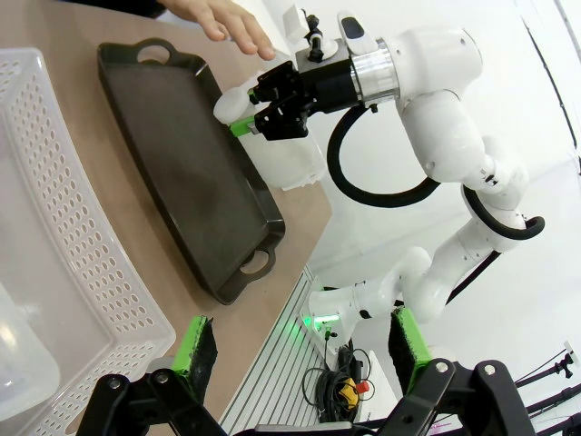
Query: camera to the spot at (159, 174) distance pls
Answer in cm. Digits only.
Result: 41.5
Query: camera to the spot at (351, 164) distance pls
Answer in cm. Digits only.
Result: 162.4
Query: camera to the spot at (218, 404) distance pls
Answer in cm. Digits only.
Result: 37.4
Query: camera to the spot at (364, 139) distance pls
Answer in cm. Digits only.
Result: 155.5
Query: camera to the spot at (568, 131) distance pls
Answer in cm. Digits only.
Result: 120.1
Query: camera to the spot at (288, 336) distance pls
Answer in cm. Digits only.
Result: 85.9
